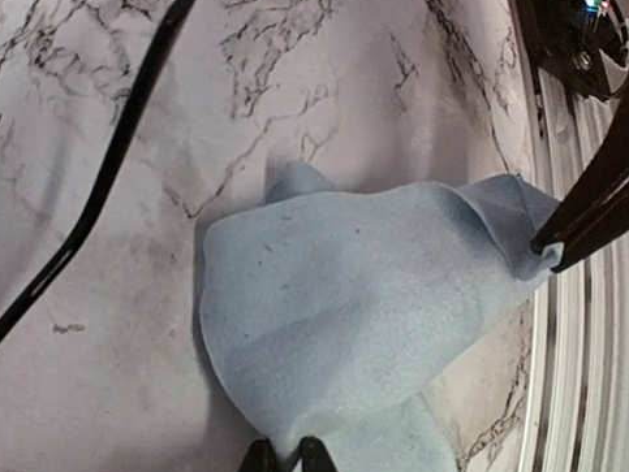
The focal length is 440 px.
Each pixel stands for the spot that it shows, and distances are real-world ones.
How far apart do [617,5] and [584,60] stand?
0.150 meters

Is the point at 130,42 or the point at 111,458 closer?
the point at 111,458

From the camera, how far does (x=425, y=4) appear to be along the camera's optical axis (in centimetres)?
16.5

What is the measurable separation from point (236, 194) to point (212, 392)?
5.2cm

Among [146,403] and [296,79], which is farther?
[296,79]

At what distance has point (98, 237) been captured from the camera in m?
0.099

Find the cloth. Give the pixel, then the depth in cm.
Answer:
(369, 298), 9.7 cm

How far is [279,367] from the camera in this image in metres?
0.094

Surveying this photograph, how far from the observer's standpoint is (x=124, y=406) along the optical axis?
93 mm

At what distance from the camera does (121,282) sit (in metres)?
0.099

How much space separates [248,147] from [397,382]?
0.073m

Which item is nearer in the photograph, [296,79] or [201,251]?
[201,251]

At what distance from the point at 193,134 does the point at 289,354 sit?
6.3 centimetres

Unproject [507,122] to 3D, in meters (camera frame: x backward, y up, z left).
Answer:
(-0.168, 0.047, -0.081)

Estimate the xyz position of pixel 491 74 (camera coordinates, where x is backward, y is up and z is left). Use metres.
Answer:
(-0.172, 0.069, -0.077)

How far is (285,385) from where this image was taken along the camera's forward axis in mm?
92

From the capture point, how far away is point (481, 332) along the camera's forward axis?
0.106 metres

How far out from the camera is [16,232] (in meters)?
0.090
